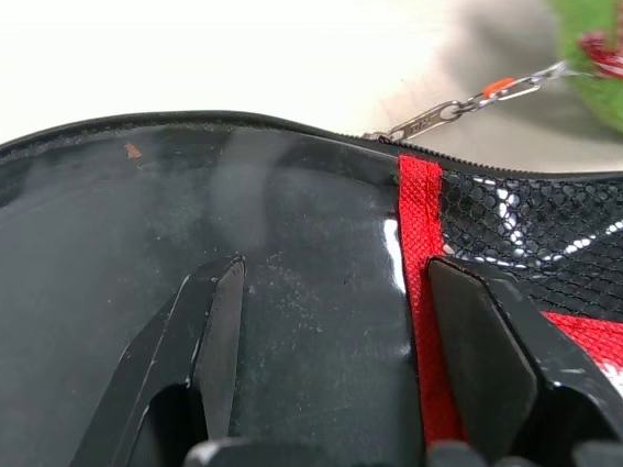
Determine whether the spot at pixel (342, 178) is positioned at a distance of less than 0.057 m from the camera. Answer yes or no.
No.
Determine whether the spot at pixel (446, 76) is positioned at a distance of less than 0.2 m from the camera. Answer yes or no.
Yes.
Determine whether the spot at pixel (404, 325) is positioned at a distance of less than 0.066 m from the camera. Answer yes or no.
No.
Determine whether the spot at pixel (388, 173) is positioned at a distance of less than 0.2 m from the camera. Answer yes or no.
Yes.
